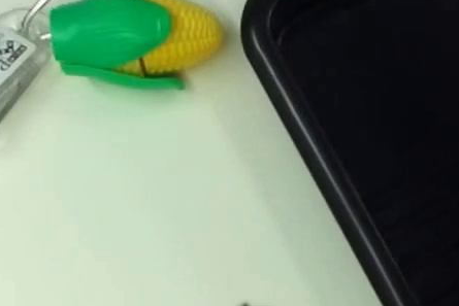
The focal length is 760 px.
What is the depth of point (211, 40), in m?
0.354
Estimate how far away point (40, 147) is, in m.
0.369
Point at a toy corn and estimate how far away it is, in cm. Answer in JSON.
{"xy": [135, 35], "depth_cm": 33.7}
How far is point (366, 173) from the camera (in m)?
0.369
